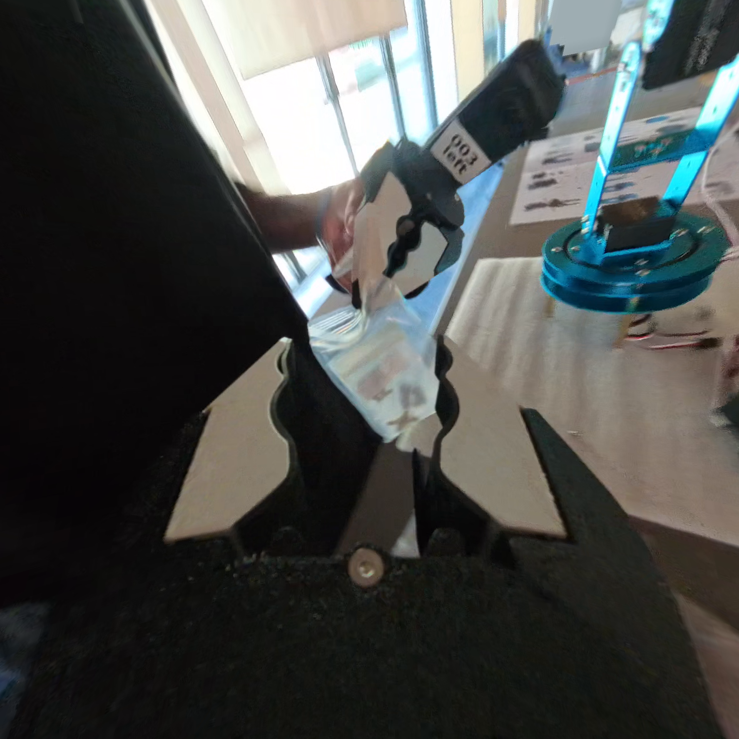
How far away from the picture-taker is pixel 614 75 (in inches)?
101.43

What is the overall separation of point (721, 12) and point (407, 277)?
7.76 inches

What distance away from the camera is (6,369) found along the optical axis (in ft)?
0.474

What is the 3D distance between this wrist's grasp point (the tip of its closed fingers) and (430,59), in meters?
5.339

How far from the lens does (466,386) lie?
100 millimetres

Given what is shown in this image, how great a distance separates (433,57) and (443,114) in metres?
0.580

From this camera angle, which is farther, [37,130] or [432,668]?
[37,130]

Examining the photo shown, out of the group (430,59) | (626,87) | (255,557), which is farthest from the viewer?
(430,59)

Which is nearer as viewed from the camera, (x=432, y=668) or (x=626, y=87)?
(x=432, y=668)

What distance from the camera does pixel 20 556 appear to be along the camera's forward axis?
0.524 ft

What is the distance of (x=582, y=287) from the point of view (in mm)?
251

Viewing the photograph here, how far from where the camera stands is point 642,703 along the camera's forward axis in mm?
39

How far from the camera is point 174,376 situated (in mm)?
199

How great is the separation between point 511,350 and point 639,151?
0.555 feet

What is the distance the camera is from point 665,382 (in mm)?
241

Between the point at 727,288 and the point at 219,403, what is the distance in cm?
42.7

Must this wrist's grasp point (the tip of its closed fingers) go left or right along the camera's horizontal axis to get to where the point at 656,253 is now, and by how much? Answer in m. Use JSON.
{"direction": "right", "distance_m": 0.222}

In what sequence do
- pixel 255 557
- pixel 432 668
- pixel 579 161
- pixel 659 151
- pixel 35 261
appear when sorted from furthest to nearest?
pixel 579 161, pixel 659 151, pixel 35 261, pixel 255 557, pixel 432 668

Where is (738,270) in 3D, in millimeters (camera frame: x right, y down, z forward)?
(352, -94, 295)

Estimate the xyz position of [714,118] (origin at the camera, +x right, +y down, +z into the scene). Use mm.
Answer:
(214, -155, 192)

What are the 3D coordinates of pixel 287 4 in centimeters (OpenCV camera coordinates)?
(-45.3, -201.5, 170.9)

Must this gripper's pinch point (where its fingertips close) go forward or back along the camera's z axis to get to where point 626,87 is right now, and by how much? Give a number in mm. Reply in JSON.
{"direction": "forward", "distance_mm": 32}

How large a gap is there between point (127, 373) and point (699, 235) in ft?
1.356

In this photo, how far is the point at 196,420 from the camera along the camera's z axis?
3.43 inches

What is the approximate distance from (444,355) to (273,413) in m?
0.067

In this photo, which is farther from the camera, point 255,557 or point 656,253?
point 656,253

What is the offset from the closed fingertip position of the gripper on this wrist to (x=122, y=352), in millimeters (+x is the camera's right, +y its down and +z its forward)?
(-141, 5, 26)
